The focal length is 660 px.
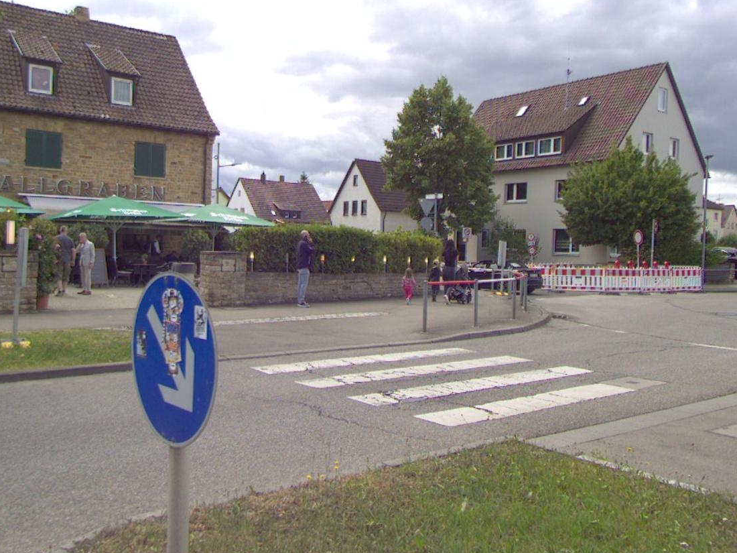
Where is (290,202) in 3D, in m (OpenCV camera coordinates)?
(-9.17, -8.20, 75.69)

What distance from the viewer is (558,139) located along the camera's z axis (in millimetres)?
42350

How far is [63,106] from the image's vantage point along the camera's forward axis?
83.0 ft

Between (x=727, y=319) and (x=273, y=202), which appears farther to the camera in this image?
(x=273, y=202)

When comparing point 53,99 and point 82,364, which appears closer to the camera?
point 82,364

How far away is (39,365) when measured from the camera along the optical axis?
24.7 ft

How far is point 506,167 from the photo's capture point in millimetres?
45022

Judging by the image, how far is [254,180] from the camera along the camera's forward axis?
2997 inches

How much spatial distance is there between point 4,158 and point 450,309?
62.2 ft

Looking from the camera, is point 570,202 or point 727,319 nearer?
point 727,319

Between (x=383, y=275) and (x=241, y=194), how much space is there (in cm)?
5791

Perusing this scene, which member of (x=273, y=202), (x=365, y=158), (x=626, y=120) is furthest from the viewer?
(x=273, y=202)

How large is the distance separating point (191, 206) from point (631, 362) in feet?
60.2

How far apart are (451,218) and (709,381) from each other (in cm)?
3215

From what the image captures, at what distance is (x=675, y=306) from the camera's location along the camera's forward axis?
1889 cm

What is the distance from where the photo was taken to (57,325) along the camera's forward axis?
10.7 metres

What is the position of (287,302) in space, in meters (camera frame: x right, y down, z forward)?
(-1.99, 0.60, 15.82)

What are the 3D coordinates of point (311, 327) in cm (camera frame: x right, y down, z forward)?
(-104, 87, 1181)

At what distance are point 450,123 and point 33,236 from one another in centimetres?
2997

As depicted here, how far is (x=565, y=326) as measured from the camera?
13.9 meters

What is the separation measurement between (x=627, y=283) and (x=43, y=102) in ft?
81.9

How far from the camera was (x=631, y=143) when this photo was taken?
36693mm

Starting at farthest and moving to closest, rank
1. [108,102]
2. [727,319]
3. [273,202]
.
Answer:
1. [273,202]
2. [108,102]
3. [727,319]
